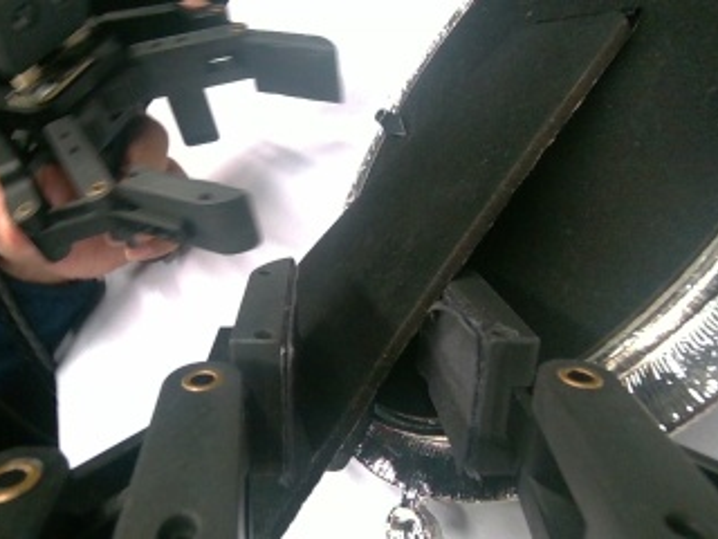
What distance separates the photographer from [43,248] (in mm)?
161

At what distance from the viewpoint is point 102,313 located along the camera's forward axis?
0.938 feet

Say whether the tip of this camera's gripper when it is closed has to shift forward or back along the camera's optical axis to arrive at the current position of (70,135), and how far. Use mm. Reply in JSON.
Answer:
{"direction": "forward", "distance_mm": 51}

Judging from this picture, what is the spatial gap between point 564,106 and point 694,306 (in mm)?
39

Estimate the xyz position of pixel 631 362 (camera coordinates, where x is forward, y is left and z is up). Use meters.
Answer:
(0.083, -0.044, -0.015)

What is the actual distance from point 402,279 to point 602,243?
0.036m

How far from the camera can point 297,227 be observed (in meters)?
0.207

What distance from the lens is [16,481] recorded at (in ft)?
0.173

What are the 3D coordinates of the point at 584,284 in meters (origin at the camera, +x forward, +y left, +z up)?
(0.091, -0.040, -0.003)

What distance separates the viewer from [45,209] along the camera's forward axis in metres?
0.159

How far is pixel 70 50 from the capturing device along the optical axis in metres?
0.184

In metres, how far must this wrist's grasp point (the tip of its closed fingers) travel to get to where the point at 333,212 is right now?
0.090

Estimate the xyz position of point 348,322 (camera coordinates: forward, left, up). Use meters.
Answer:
(0.095, 0.002, -0.010)

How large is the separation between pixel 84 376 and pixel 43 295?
0.052m

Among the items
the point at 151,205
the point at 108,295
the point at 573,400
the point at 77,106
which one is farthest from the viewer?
the point at 108,295

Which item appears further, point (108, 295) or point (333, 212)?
point (108, 295)

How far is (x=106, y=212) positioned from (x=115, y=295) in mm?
152

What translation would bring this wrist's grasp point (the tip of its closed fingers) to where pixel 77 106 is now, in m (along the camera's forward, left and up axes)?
(0.064, 0.107, 0.069)

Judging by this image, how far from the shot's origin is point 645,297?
8.3 centimetres

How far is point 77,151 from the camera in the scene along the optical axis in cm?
16.1

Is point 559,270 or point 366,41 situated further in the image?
point 366,41

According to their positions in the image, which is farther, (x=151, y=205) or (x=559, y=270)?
(x=151, y=205)

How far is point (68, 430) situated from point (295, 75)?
0.691 feet

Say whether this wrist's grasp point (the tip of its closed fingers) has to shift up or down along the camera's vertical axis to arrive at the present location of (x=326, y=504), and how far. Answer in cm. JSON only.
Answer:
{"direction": "down", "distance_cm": 5.9}

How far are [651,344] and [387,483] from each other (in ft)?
0.239

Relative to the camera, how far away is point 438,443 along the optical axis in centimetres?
9.6

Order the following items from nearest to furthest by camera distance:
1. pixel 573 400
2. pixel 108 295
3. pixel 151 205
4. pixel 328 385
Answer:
pixel 573 400 < pixel 328 385 < pixel 151 205 < pixel 108 295
